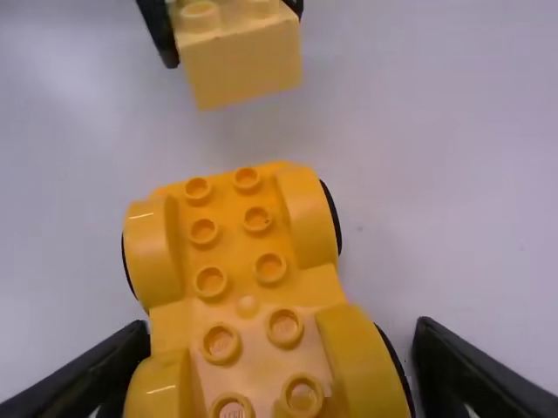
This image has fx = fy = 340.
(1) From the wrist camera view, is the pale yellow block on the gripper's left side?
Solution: Yes.
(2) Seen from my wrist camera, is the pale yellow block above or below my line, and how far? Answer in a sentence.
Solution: The up/down move of the end effector in its own frame that lines it up with the pale yellow block is 2.7 inches up.
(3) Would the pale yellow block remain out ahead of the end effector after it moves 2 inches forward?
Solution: No.
